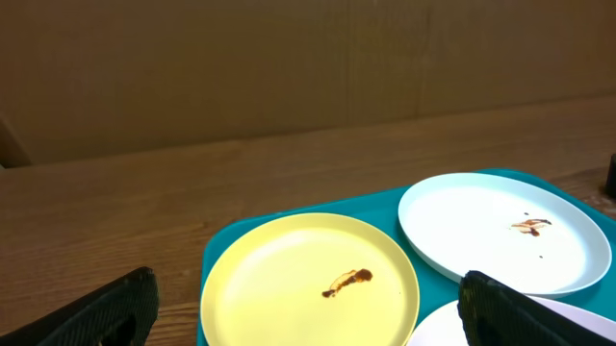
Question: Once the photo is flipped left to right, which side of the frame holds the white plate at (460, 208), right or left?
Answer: Left.

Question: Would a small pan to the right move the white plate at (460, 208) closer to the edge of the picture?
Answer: No.

